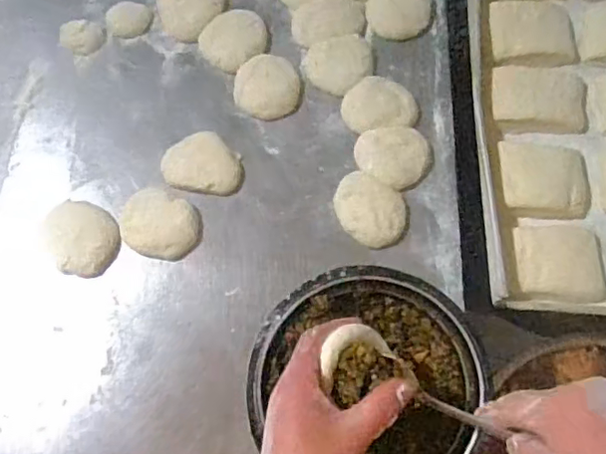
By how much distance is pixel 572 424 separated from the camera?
0.949ft

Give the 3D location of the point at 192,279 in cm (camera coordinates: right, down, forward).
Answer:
(-11.0, 5.2, 57.1)

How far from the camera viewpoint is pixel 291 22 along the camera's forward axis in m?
0.66

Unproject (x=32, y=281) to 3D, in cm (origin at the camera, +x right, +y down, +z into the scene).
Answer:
(-26.7, 5.4, 56.4)

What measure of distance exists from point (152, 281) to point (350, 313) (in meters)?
0.20

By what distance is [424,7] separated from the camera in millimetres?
663

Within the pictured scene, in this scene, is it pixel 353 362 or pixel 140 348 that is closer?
pixel 353 362

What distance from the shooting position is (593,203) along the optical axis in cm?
57.3

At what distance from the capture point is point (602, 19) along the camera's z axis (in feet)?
2.06

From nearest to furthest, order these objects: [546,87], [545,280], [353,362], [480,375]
1. [353,362]
2. [480,375]
3. [545,280]
4. [546,87]

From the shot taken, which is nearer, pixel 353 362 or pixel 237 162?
pixel 353 362

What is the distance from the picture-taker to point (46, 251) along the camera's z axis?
0.57m

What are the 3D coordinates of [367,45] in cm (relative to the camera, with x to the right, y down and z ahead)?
(7.1, -20.1, 63.8)

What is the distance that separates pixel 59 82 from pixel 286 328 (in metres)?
0.38

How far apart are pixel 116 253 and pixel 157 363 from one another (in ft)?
0.38

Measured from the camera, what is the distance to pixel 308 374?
1.264 feet

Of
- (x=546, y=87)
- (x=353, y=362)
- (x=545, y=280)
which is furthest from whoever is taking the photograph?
(x=546, y=87)

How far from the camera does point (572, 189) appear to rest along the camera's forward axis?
1.819ft

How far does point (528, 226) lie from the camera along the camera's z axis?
0.56m

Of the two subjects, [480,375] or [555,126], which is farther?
[555,126]

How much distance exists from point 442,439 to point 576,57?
42.5 centimetres

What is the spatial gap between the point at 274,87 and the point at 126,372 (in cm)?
32.6

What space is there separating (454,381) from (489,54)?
0.33m
